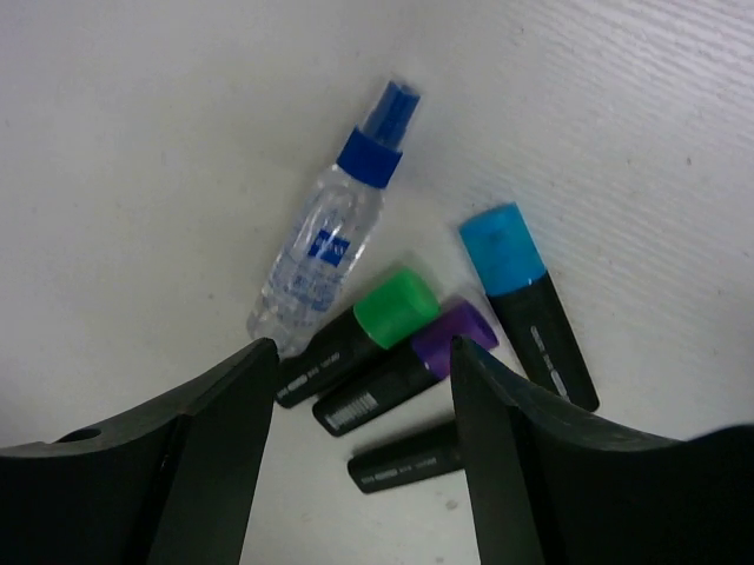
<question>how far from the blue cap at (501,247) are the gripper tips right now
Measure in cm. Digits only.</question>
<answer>7.6</answer>
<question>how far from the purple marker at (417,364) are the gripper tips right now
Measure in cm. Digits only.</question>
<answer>7.3</answer>
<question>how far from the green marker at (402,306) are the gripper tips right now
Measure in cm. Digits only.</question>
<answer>6.1</answer>
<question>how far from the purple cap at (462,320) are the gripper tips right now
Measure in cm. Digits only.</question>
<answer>6.9</answer>
